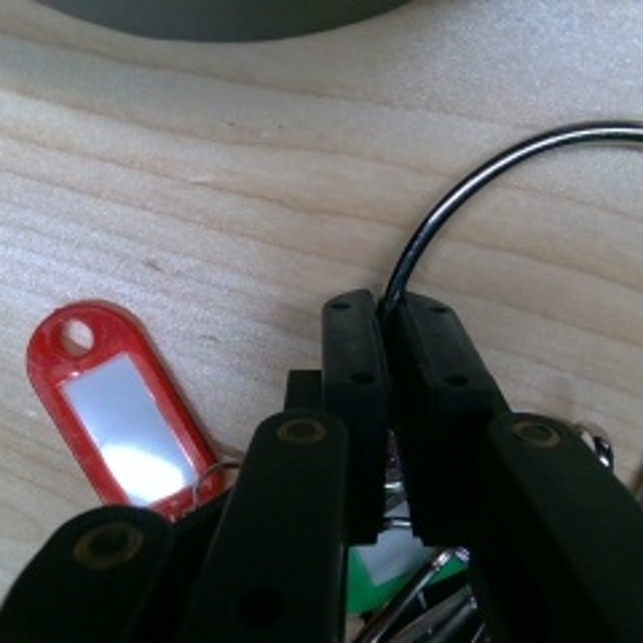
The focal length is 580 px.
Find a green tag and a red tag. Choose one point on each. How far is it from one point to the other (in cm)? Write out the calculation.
Green tag: pixel (384, 561), depth ≈ 9.9 cm
Red tag: pixel (119, 408), depth ≈ 10.8 cm
Offset across the image ≈ 5.4 cm
Depth offset = 10.8 − 9.9 = 0.9 cm
Straight-line distance = √(offset across the image² + depth offset²) = √(5.4² + 0.9²) = 5.5 cm
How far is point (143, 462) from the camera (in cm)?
11.1
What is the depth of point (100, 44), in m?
0.10
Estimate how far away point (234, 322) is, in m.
0.11
